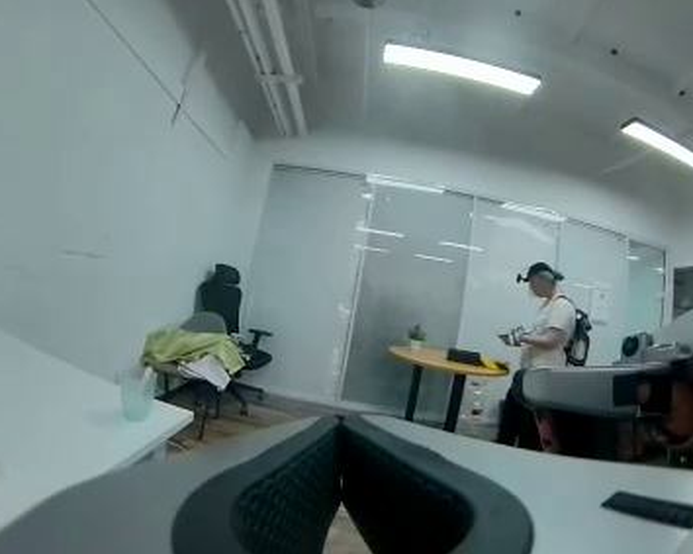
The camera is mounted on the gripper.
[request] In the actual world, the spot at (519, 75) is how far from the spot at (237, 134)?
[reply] approx. 2.39 metres
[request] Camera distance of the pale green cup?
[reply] approx. 0.48 metres
